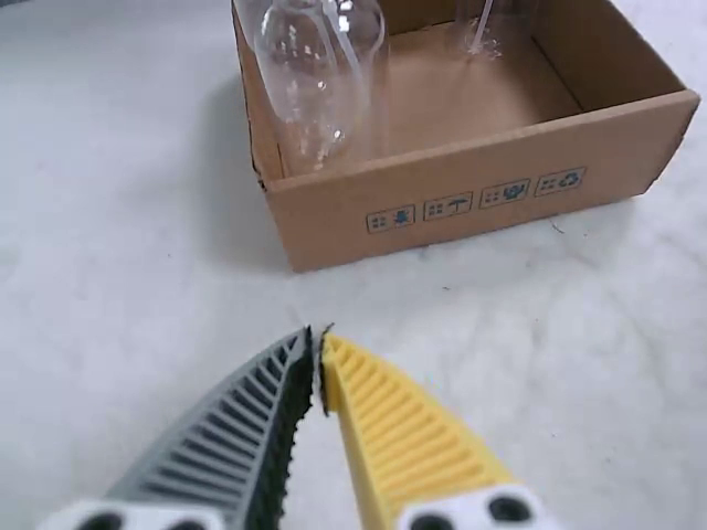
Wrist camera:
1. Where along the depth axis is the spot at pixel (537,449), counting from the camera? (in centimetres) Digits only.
16.0
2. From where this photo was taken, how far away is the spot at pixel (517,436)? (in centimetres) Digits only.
16.4
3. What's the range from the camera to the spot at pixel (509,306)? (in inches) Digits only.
7.5
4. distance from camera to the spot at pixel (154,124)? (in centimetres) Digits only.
29.1
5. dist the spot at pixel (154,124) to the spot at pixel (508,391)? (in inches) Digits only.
9.5
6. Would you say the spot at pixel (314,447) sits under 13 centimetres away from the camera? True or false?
false
